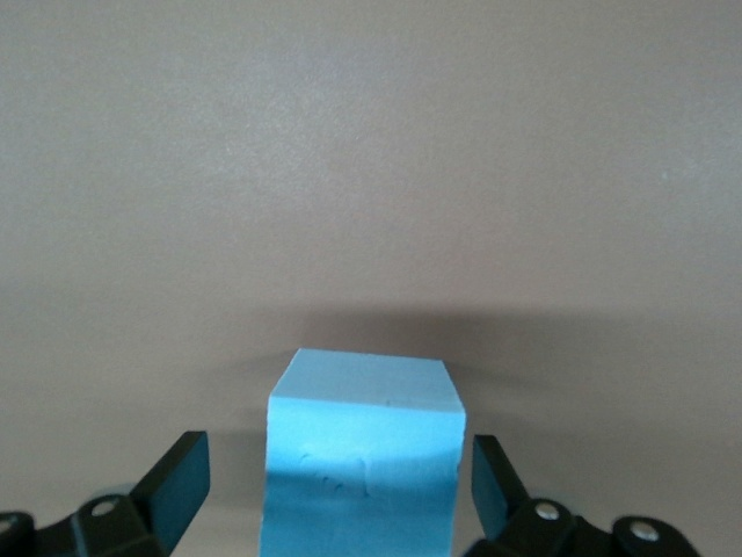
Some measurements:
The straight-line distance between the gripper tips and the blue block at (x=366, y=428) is 41 mm.
